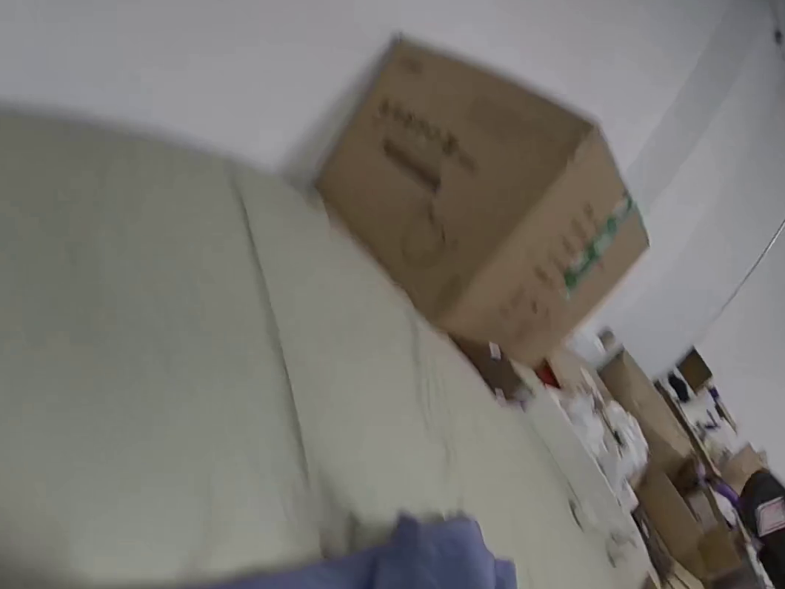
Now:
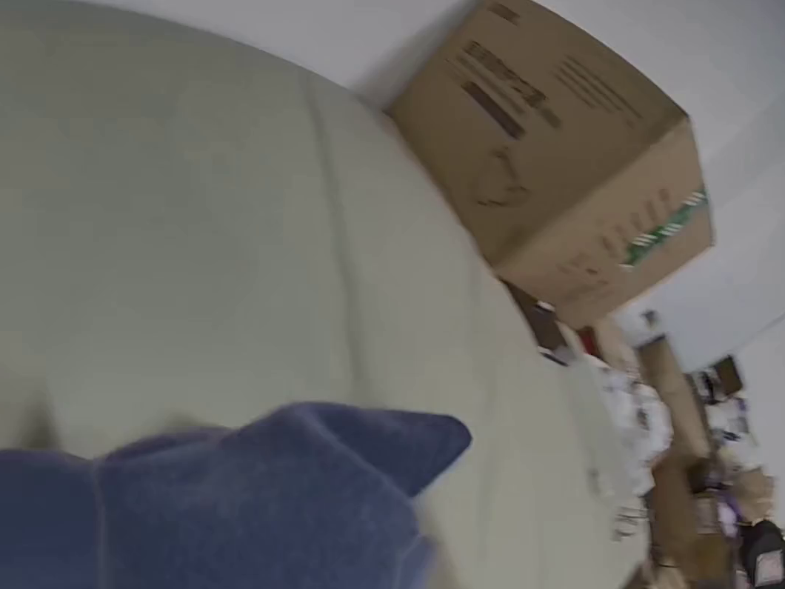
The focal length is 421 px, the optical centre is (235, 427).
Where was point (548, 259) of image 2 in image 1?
[488, 303]
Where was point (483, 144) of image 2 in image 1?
[407, 204]
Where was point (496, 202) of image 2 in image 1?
[428, 258]
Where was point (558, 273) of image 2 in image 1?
[499, 315]
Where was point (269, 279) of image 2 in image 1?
[194, 372]
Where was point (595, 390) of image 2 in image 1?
[561, 422]
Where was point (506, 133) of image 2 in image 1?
[424, 187]
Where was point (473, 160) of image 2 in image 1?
[400, 222]
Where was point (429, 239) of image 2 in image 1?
[365, 307]
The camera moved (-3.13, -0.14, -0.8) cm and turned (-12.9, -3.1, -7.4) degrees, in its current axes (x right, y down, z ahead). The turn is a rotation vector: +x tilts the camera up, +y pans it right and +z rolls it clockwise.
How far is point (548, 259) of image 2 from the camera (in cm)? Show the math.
Same point in image 1: (488, 303)
Lens distortion: too large to triangulate
Depth: about 59.5 cm
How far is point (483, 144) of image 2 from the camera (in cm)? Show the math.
Same point in image 1: (407, 204)
Lens distortion: too large to triangulate
Depth: about 62.0 cm
